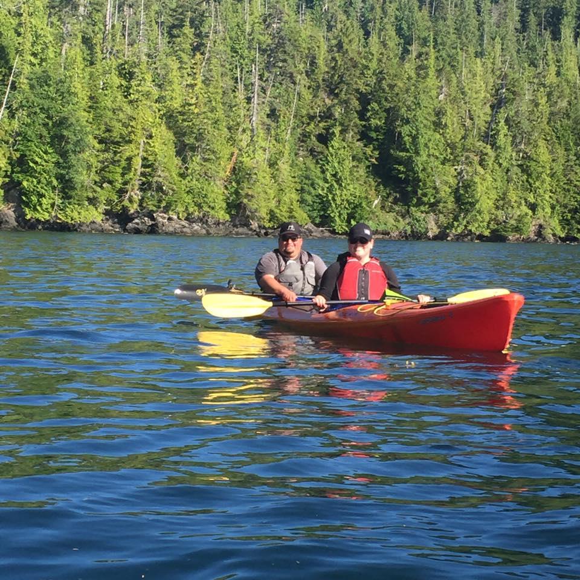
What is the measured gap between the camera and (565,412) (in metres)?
7.40

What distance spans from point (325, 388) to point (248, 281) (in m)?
12.9

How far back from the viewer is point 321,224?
2968 inches

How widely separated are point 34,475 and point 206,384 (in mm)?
3167

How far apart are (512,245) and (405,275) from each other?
42.9m

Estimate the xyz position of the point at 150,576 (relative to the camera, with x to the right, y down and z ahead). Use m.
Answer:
(-0.57, 1.18, 3.91)

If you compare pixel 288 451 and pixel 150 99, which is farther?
pixel 150 99

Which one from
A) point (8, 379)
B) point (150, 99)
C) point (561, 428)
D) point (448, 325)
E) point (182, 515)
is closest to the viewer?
point (182, 515)

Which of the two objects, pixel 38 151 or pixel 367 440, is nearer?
pixel 367 440

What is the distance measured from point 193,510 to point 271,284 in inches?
328

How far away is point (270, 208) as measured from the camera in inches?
2788

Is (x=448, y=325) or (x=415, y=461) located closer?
(x=415, y=461)

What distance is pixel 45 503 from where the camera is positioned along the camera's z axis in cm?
477

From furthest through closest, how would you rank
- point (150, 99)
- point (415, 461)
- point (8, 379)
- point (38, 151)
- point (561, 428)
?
point (150, 99)
point (38, 151)
point (8, 379)
point (561, 428)
point (415, 461)

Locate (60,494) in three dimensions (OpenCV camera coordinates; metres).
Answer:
(-1.19, 1.06, 4.93)

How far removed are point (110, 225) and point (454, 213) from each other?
101 ft

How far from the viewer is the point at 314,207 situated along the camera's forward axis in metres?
75.6

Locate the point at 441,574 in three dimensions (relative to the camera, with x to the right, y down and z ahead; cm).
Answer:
(64, 119, 398)

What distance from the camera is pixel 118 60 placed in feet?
242

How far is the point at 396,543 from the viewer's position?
4.34 meters

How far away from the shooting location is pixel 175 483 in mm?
5184

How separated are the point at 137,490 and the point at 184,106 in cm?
7145

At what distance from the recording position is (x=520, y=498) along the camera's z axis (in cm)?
504
